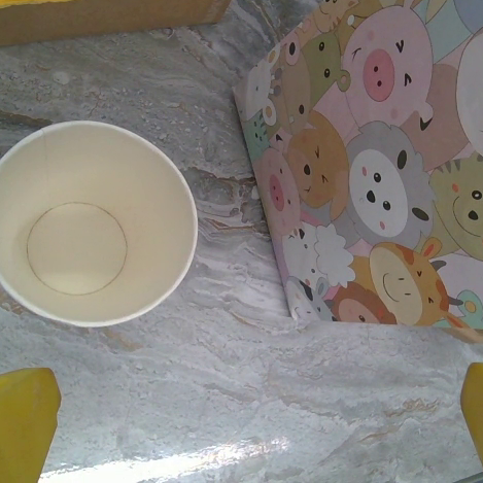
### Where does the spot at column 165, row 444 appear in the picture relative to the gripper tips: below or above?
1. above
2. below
2. below

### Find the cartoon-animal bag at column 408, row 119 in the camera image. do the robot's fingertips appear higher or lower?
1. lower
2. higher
1. lower

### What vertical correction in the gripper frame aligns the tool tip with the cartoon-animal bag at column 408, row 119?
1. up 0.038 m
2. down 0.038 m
1. up 0.038 m

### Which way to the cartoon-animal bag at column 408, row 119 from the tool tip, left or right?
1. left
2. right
2. right

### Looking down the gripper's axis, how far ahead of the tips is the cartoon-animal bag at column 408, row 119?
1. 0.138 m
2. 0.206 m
1. 0.138 m

